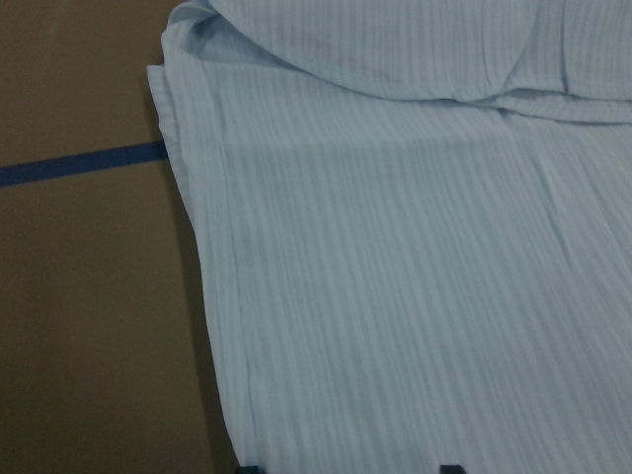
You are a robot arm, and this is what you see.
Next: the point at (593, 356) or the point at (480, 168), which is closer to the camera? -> point at (593, 356)
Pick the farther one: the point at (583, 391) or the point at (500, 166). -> point at (500, 166)
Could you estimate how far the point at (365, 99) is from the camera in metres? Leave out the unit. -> 0.232
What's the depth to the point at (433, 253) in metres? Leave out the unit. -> 0.203
